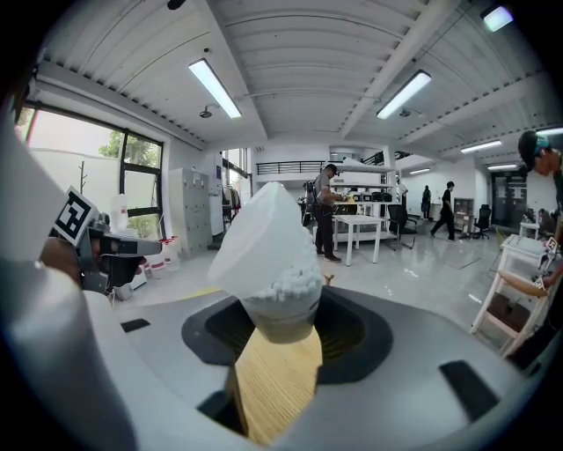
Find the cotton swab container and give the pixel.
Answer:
[280,308]

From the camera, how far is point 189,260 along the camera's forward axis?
233.7cm

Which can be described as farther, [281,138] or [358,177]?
[358,177]

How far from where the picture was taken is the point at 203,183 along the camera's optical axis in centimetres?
290.6

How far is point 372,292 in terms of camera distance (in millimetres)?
1317

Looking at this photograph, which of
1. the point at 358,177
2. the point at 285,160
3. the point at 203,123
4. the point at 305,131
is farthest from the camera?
the point at 285,160

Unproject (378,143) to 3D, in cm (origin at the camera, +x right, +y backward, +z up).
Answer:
(255.4, -288.9, 213.8)

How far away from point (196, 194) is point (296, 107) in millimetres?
2812

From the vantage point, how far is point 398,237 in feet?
8.580

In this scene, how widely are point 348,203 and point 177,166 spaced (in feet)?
13.101

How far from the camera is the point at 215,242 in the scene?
3255 mm

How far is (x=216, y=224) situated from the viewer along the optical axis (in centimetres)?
349.0

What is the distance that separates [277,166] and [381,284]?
17.775 ft

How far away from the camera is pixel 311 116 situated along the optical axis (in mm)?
2420

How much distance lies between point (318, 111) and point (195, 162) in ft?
10.844

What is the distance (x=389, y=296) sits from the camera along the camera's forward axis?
3.904 feet

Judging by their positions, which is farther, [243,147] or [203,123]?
[243,147]

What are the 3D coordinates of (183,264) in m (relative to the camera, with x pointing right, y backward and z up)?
(-1.975, -2.121, -0.844)
